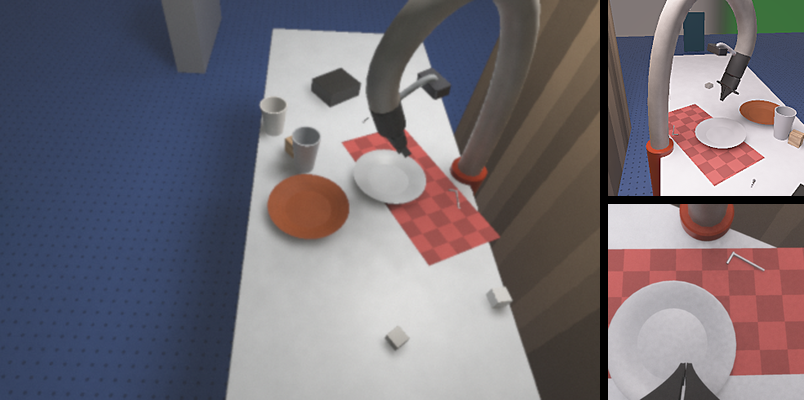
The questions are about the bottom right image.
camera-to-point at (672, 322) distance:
290 millimeters
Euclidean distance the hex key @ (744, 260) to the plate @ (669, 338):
173 millimeters
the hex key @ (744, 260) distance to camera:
315 millimeters
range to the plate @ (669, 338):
285 millimeters
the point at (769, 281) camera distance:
315 millimeters
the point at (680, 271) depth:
310 millimeters
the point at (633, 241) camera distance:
315 millimeters
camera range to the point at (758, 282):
314 millimeters
